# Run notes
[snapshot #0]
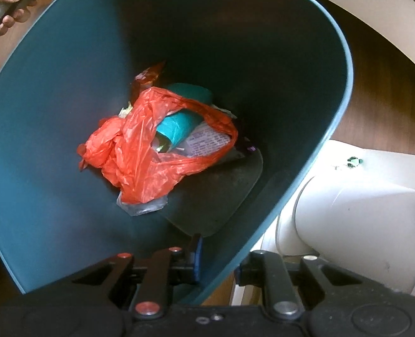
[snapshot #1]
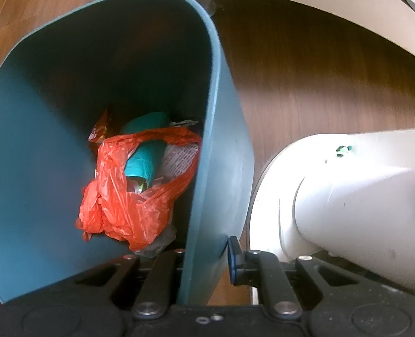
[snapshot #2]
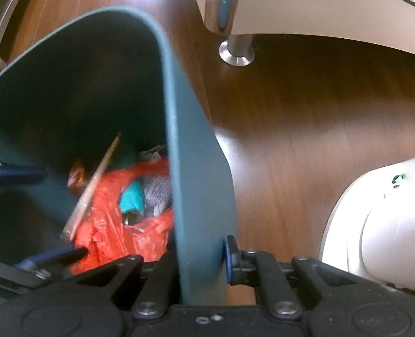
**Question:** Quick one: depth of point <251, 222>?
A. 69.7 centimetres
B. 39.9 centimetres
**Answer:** B

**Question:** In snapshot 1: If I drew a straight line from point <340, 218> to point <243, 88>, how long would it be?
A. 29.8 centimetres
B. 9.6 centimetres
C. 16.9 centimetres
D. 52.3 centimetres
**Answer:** A

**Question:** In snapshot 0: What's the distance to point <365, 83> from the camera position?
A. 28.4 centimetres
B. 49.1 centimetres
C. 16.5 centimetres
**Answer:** B

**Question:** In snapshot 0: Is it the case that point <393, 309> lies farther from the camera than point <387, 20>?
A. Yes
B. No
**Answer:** B

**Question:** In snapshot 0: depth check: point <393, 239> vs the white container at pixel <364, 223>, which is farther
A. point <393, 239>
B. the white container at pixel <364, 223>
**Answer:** B

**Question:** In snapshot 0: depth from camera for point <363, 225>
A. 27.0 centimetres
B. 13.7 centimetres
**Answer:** A

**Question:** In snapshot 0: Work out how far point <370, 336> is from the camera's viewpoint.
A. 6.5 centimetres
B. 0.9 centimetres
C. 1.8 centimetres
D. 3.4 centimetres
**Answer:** D

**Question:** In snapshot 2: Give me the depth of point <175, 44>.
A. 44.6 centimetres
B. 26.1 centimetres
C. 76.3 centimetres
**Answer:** A

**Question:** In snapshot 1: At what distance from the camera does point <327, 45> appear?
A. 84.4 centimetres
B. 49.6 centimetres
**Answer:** B

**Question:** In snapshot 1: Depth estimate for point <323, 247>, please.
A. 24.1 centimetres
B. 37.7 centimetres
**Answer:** B

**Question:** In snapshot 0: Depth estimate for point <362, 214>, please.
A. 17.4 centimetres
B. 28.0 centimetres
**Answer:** B

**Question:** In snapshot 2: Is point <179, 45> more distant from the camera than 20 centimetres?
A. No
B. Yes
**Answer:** B

